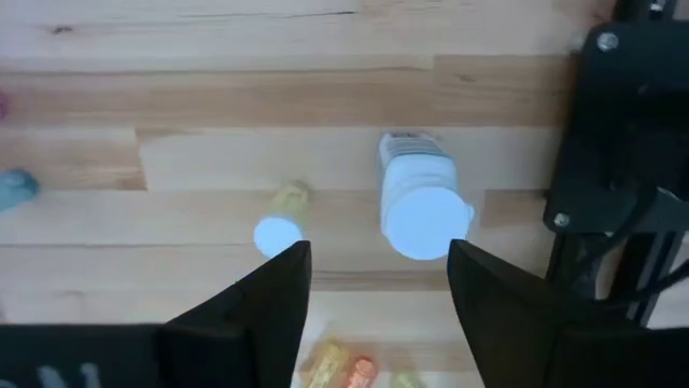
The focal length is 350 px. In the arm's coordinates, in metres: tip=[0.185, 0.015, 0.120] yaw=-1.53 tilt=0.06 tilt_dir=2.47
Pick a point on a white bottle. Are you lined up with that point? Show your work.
White bottle: pixel (419, 205)
Where the gripper would land: (372, 145)
Offset right in the image ≈ 0.019 m
Offset up in the image ≈ -0.005 m
Image right, in the arm's axes = (cos(yaw), sin(yaw)) = (cos(-1.53), sin(-1.53)) = (0.041, -0.999)
Image up, in the arm's axes = (-sin(yaw), cos(yaw)) = (0.999, 0.041)
Move = offset right · image right + offset up · image up = 0.019 · (0.041, -0.999) + (-0.005) · (0.999, 0.041) = (-0.004, -0.019) m
Target = tip + move = (0.185, 0.015) + (-0.004, -0.019) = (0.181, -0.004) m
Length of the move = √((-0.004)² + (-0.019)²) = 0.019 m
Lined up (within 0.02 m)? 0.019 < 0.02, so yes
